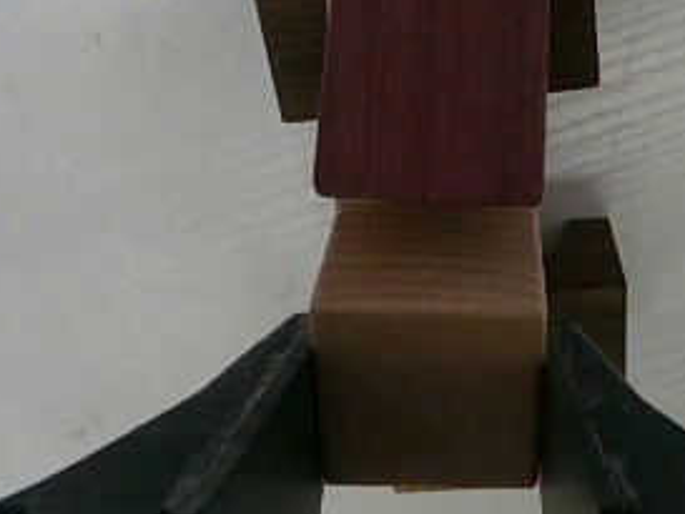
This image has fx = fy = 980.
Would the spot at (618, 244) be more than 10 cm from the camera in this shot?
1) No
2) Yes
2
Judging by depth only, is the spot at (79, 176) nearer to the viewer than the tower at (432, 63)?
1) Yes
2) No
2
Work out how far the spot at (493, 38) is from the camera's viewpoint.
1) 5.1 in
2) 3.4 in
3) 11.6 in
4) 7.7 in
1
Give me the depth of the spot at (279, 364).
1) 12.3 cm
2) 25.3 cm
1
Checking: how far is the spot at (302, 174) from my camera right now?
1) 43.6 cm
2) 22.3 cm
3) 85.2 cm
2
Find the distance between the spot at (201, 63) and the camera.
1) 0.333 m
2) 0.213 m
2
